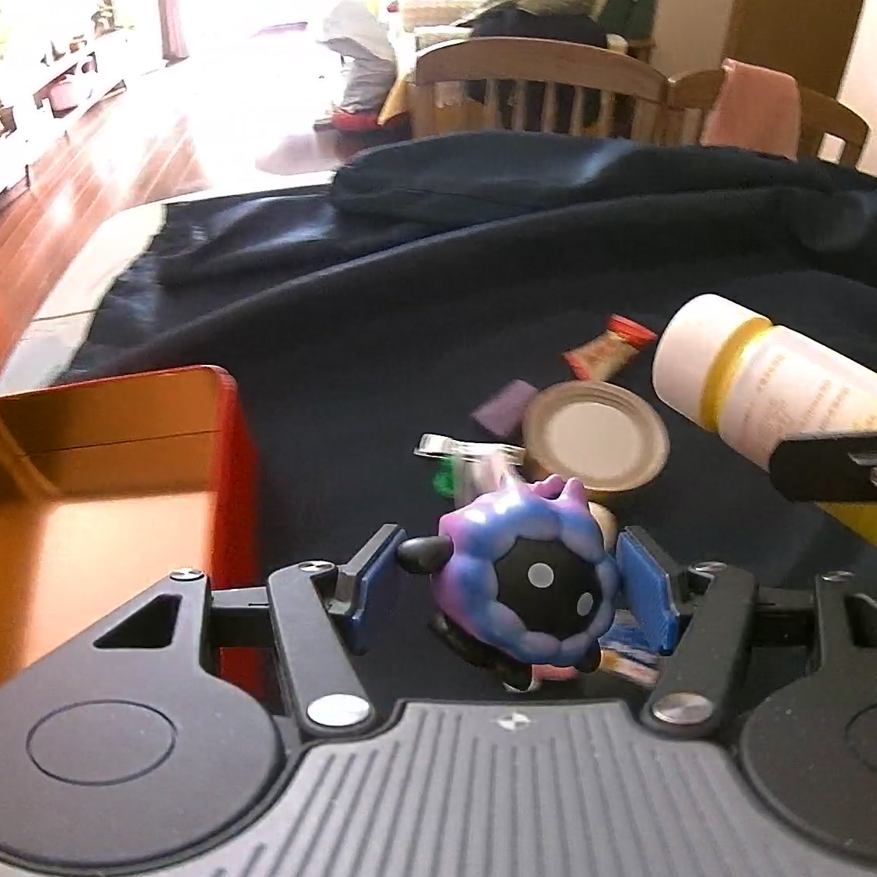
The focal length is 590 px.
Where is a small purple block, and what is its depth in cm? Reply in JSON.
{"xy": [503, 406], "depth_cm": 33.8}
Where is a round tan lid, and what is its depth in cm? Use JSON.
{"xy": [597, 440], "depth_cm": 31.8}
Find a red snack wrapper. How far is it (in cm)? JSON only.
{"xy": [609, 344], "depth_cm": 37.0}
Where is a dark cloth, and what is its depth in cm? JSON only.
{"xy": [439, 283], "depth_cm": 38.1}
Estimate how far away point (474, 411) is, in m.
0.35
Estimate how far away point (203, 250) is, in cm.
41.1
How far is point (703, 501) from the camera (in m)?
0.31
